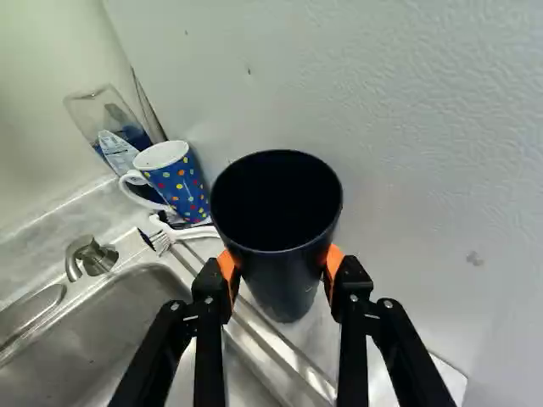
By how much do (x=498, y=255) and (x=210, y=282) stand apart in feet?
0.599

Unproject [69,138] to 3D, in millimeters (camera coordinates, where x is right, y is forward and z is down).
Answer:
(-366, 345, -128)

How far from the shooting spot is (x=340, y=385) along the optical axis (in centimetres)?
8.2

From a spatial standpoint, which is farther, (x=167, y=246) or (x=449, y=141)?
(x=167, y=246)

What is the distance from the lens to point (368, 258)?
20.9cm

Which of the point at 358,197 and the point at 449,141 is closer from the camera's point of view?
the point at 449,141

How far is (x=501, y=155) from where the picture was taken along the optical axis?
3.86 inches

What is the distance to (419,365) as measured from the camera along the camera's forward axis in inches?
3.44

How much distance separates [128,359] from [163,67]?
1.742ft

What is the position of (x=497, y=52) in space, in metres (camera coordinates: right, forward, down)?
(0.091, 0.080, -0.067)

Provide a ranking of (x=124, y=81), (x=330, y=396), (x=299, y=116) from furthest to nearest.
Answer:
(x=124, y=81) → (x=330, y=396) → (x=299, y=116)

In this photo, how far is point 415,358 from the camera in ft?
0.295

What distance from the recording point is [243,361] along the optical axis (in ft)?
0.811

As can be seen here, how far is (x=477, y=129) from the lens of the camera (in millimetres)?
99

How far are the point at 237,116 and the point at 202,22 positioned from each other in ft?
0.263

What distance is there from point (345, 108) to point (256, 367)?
0.938ft

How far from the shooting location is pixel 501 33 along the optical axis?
7.6 centimetres
